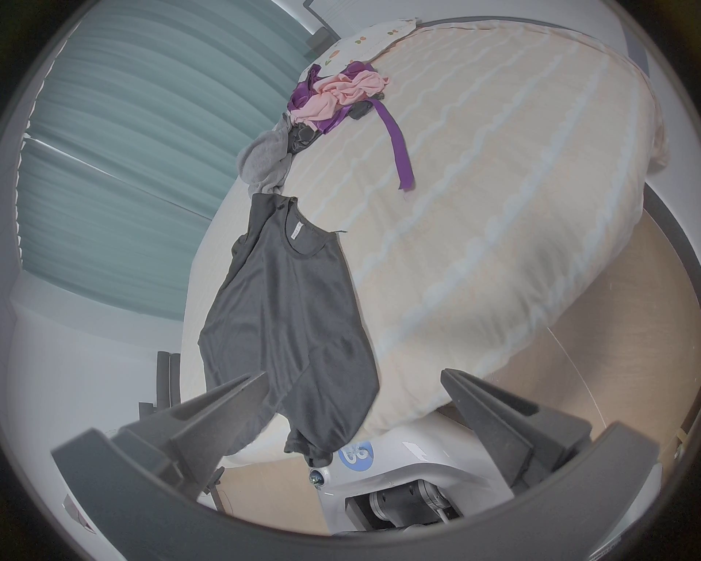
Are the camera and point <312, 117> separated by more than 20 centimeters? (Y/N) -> Y
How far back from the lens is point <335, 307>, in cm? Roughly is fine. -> 21 centimeters
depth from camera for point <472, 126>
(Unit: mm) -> 165 millimeters
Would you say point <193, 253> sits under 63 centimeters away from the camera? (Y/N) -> N
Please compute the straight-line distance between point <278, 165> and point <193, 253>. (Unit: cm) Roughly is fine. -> 179 centimeters
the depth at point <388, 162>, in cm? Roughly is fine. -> 23 centimeters
